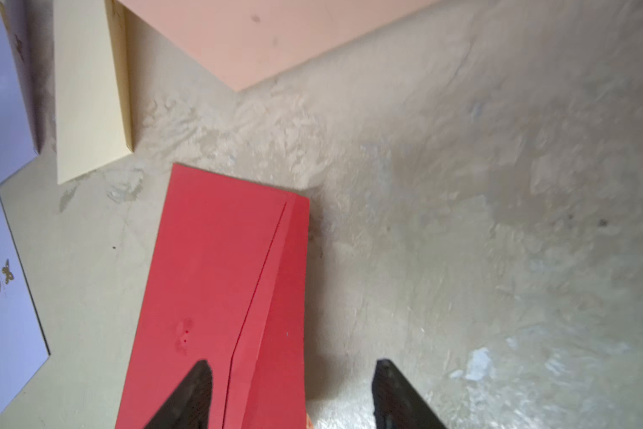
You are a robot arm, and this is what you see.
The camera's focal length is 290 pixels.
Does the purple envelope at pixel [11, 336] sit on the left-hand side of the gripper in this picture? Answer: Yes.
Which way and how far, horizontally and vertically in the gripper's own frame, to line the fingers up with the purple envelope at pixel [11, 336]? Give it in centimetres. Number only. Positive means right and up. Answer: (-30.1, -15.3)
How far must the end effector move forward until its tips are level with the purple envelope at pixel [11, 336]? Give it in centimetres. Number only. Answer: 15.7
